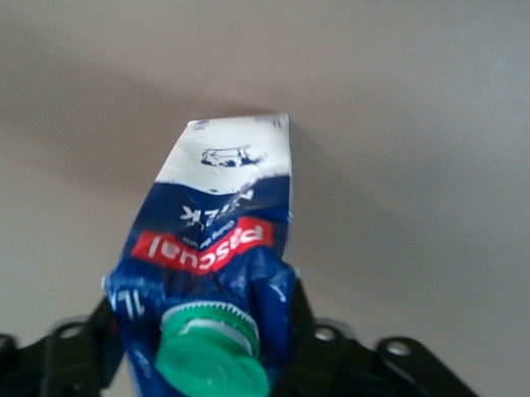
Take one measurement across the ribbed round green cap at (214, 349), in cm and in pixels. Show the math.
Physical span: about 3.1 cm
Endpoints: (158, 349), (258, 349)
Span in the image = 258 - 158 = 100 px
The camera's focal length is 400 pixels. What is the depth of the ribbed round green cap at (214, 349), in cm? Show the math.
Distance = focal length * physical span / span in the image = 400 * 3.1 / 100 = 12.4 cm
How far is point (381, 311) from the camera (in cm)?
34.5
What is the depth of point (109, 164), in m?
0.312
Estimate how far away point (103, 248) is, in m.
0.342
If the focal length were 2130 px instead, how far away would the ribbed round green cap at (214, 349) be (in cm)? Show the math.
Distance = focal length * physical span / span in the image = 2130 * 3.1 / 100 = 66.0 cm
